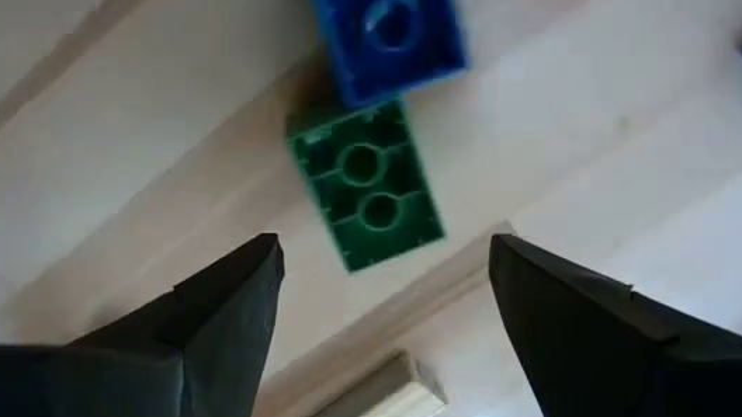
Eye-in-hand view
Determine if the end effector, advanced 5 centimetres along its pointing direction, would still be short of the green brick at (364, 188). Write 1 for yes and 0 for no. 0
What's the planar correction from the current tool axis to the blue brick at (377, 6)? 0.4 centimetres left, 5.6 centimetres up
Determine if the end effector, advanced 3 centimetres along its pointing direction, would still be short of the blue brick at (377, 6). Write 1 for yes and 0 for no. 0
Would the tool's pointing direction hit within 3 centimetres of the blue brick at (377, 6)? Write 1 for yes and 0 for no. 0
